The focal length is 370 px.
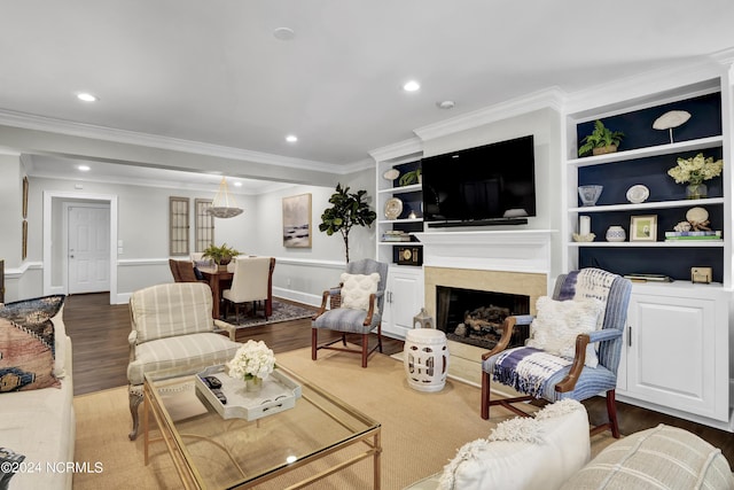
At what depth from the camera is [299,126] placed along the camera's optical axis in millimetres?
3865

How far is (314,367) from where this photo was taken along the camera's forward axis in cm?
357

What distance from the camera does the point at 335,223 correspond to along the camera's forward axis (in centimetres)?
519

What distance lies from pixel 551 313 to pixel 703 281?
1.17 meters

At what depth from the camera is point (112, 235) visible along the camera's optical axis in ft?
22.9

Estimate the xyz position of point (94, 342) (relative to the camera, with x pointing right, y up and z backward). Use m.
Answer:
(-3.21, -1.15, -4.38)

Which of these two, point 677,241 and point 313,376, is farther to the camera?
point 313,376

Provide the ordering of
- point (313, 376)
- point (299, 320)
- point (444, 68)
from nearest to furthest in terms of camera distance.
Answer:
point (444, 68) → point (313, 376) → point (299, 320)

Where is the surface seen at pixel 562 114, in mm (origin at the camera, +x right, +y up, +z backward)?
(1684, 1126, -3205)

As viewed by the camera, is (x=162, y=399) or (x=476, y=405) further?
(x=476, y=405)

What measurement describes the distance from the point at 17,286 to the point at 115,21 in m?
4.38

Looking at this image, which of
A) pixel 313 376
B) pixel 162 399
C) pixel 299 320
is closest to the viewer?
pixel 162 399

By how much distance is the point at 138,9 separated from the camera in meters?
1.92

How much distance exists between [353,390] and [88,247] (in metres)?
7.80

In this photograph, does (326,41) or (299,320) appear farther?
(299,320)

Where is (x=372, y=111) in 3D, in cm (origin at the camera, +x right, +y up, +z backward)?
(5, 124, -346)

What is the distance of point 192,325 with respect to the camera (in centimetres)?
294

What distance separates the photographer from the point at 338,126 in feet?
12.8

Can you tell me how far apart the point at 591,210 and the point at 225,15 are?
2.98 m

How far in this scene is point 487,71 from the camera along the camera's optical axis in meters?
2.68

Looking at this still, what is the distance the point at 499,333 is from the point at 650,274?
1.35m

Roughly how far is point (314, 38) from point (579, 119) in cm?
247

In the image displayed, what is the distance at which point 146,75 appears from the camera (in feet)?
8.74
